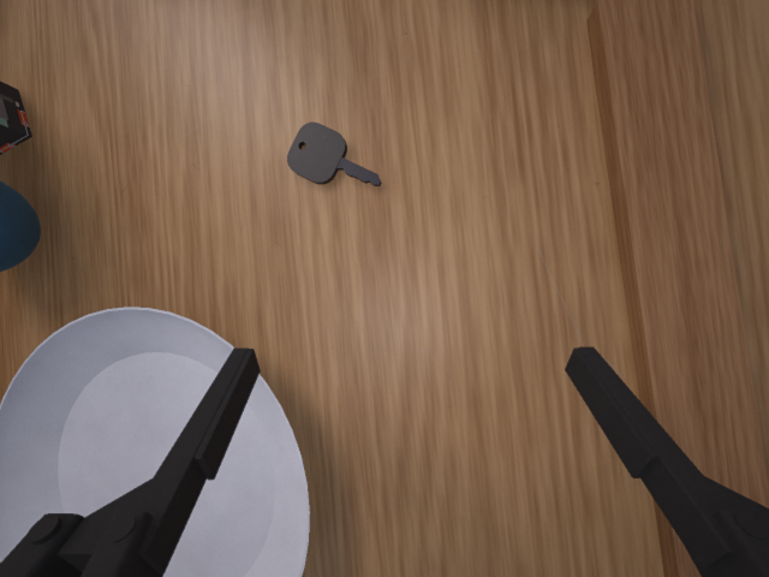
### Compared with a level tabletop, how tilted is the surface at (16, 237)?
77 degrees

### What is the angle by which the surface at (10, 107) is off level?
90 degrees

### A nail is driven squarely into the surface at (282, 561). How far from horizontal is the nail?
58 degrees

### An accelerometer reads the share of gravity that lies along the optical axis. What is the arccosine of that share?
10 degrees

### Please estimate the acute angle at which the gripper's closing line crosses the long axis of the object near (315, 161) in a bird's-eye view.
28 degrees

